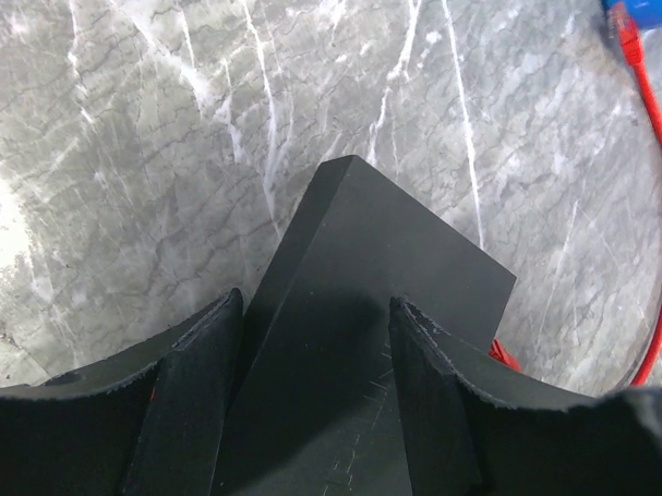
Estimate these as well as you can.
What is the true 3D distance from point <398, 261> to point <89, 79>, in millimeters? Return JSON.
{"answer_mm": 117}
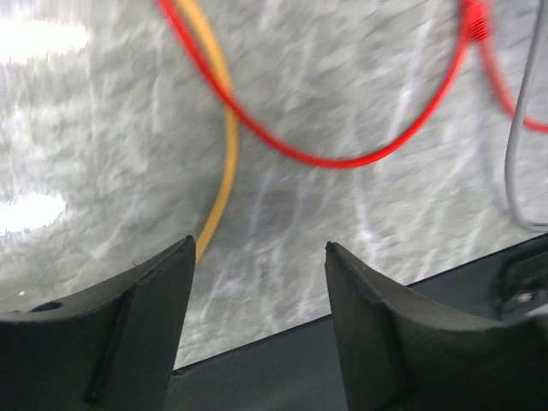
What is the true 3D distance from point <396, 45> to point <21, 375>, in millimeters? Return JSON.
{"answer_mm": 236}
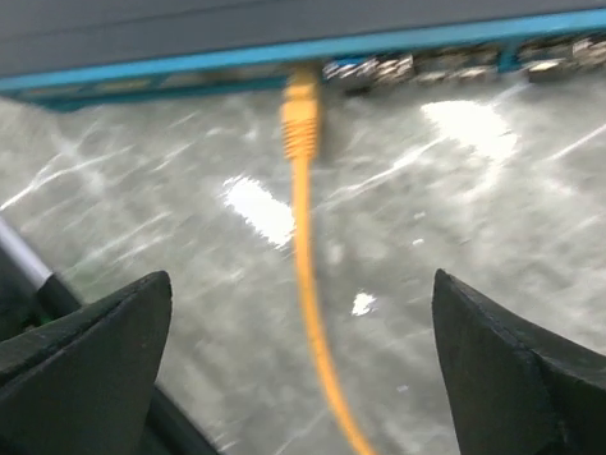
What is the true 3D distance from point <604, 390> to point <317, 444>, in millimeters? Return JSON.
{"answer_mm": 169}
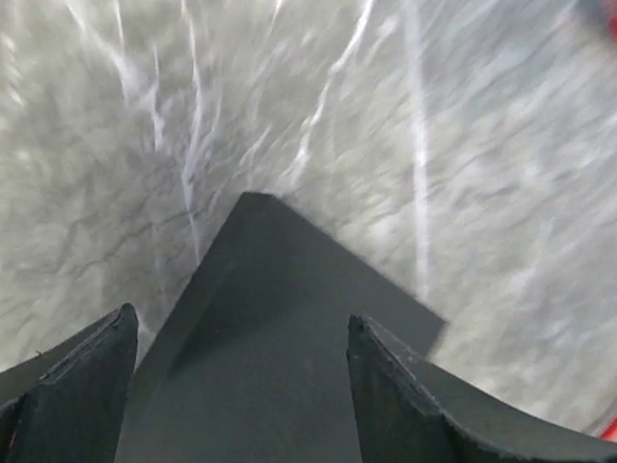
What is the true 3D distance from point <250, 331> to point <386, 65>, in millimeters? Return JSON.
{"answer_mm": 125}
